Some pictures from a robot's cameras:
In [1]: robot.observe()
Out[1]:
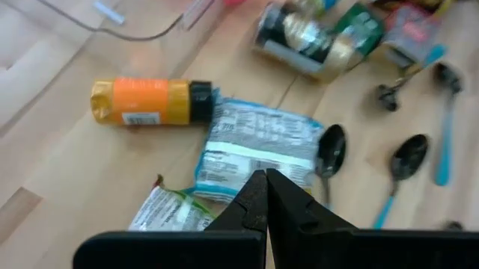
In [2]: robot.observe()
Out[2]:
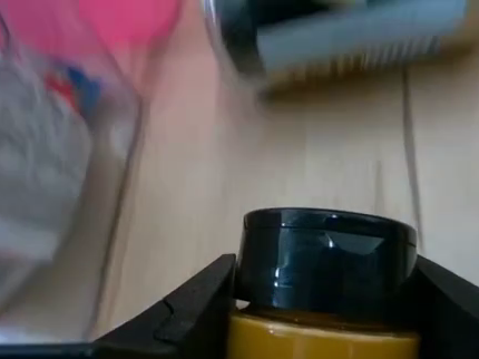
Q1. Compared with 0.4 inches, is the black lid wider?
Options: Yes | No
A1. Yes

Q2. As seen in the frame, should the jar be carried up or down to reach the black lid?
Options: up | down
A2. up

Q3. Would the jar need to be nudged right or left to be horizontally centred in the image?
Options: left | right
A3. left

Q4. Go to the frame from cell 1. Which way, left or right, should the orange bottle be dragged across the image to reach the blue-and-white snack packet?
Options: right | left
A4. right

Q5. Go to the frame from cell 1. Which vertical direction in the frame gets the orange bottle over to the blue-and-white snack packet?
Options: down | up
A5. down

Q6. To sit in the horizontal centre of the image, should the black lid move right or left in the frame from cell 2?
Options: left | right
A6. left

